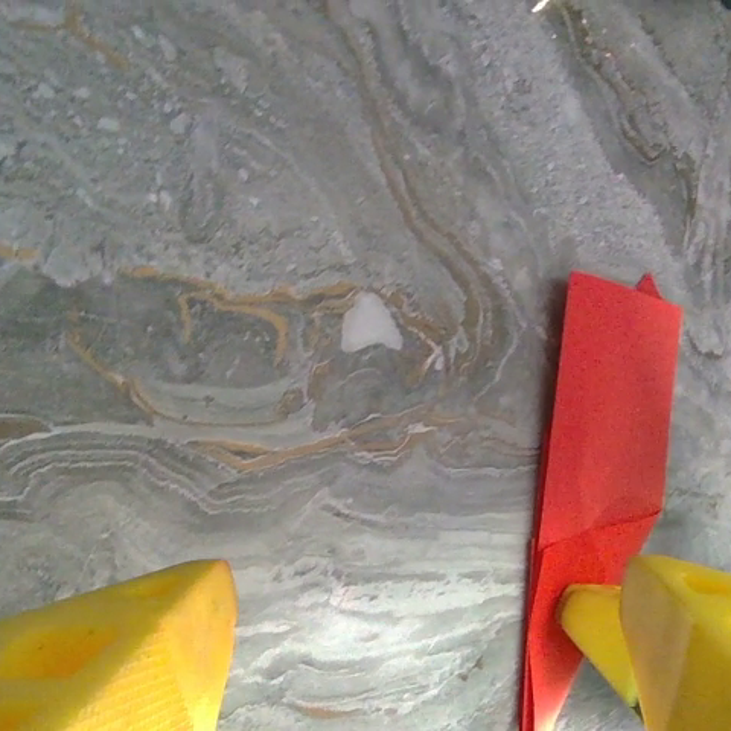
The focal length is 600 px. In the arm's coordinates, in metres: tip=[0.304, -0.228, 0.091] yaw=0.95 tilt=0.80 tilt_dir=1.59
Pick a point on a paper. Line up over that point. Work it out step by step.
Paper: pixel (608, 398)
Spot straight below the gripper: (232, 503)
Gap right in the picture ≈ 0.158 m
Gap up in the picture ≈ 0.021 m
Picture right, in the arm's axes = (cos(yaw), sin(yaw)) = (cos(0.95), sin(0.95)) = (0.582, 0.813)
Picture up, in the arm's axes = (-sin(yaw), cos(yaw)) = (-0.813, 0.582)
Move = gap right × picture right + gap up × picture up = 0.158 × (0.582, 0.813) + 0.021 × (-0.813, 0.582) = (0.075, 0.141) m
Target = tip + move = (0.304, -0.228) + (0.075, 0.141) = (0.379, -0.087) m
Length of the move = √(0.075² + 0.141²) = 0.160 m
Lined up before the move (within 0.02 m)? 0.160 ≥ 0.02, so no
